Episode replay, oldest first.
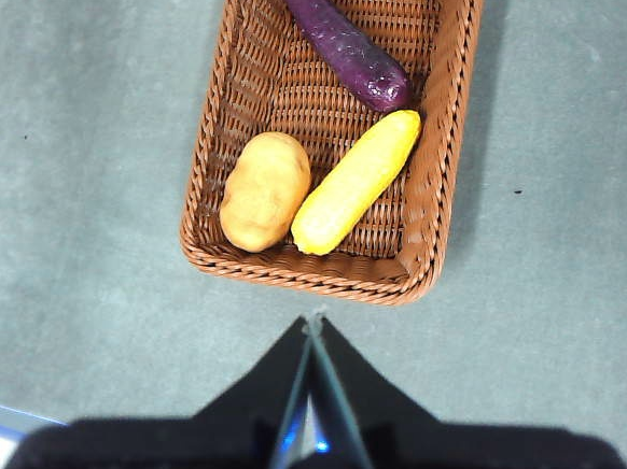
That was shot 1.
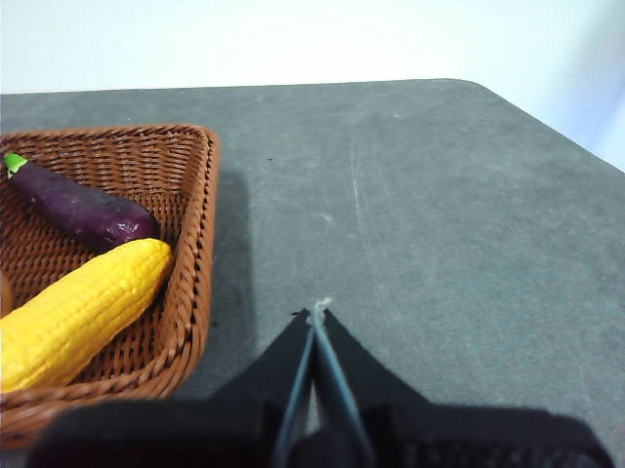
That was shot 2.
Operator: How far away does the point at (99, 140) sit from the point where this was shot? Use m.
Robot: Close to 0.375 m.
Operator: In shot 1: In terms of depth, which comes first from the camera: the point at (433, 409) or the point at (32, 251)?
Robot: The point at (433, 409).
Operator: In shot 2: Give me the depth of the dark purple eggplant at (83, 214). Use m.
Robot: Depth: 0.296 m.
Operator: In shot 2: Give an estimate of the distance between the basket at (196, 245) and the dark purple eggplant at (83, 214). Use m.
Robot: They're about 0.101 m apart.
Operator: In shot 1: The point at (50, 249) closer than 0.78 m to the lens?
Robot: yes
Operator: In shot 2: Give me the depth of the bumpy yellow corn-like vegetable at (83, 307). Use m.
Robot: It's about 0.224 m away.
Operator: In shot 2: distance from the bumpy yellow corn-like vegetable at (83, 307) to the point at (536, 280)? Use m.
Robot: That's roughly 0.297 m.
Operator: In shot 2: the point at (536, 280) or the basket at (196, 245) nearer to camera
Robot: Going with the basket at (196, 245).
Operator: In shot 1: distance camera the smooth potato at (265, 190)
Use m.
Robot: That's 0.348 m.
